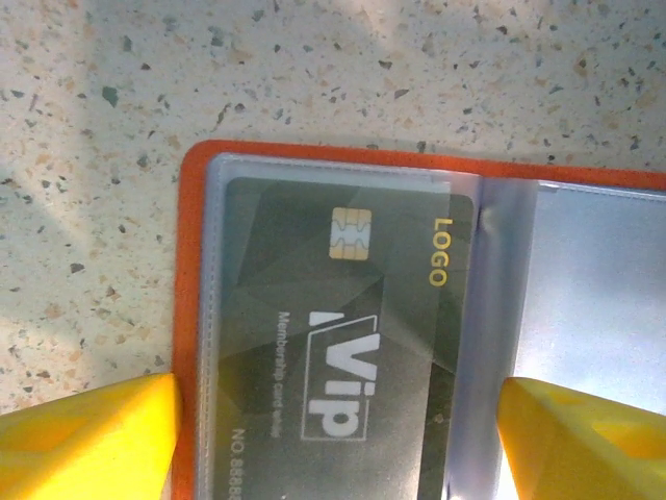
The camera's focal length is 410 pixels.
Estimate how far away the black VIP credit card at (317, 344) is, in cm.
9.3
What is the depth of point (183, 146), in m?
0.093
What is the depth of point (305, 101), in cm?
9.6
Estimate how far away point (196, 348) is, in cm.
9.7
